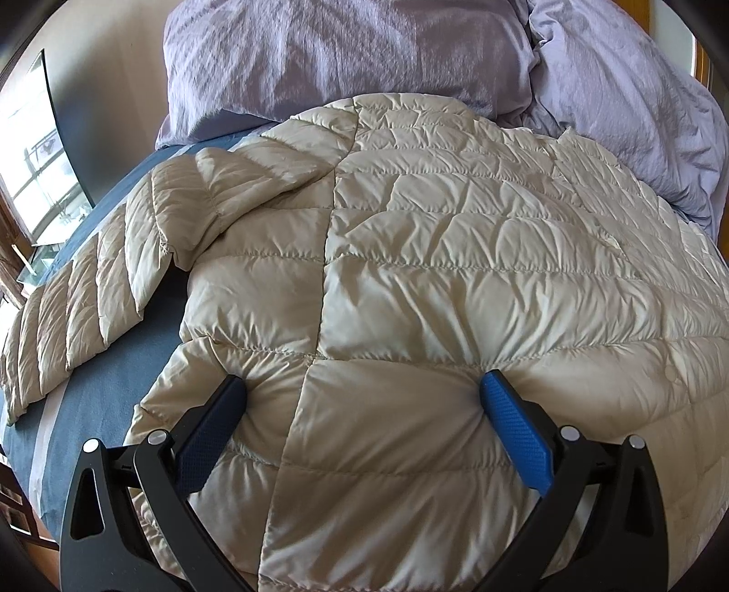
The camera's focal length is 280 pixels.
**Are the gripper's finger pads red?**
No, they are blue.

**distance camera the jacket at (456,273)
I need it in centimetres.**
about 11.4 cm

**How much distance lies between point (214,328) and the jacket at (456,273), point to point (centimetres)?**
about 10.3 cm

**Range to point (231,185) (centimetres)?**
about 15.8 cm

**Camera-to-point (375,255) range (centimetres)?**
about 12.2 cm

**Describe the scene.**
A shiny beige quilted garment, which looks like a puffer jacket, is spread over a bed with blue bedding. Light purple pillows lie behind it, and a window-like bright area is at the left. Two black gripper fingers with blue pads reach in from the bottom, touching the fabric.

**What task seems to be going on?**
Handling or folding a jacket on a bed.

